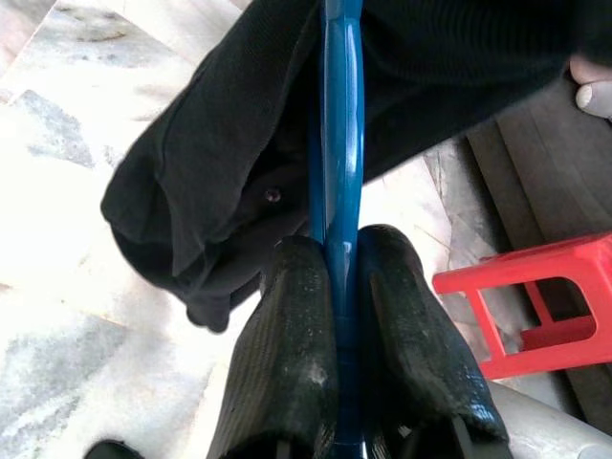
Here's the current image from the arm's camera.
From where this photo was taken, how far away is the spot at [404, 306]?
Around 6.4 cm

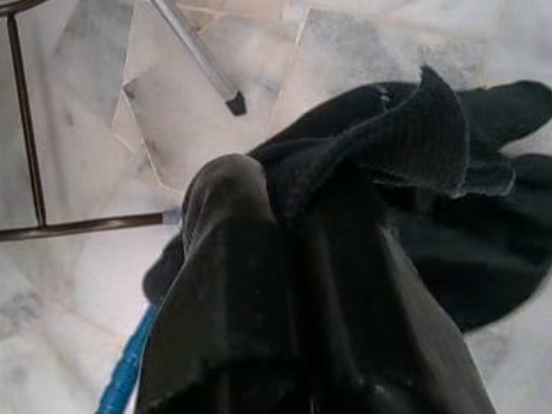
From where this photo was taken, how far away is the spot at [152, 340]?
Around 6.5 cm

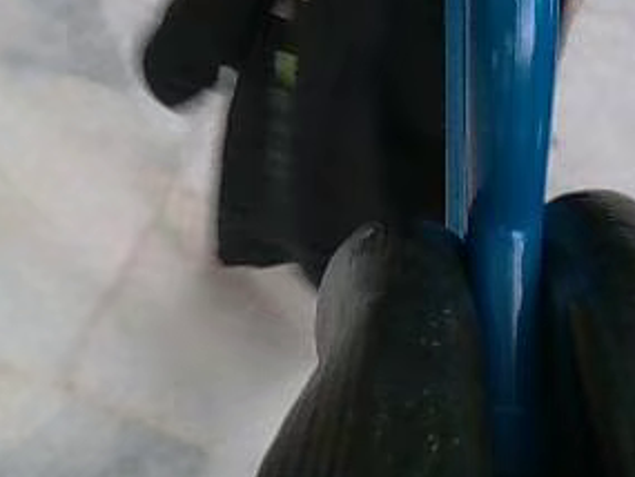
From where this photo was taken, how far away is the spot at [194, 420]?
Around 79.0 cm

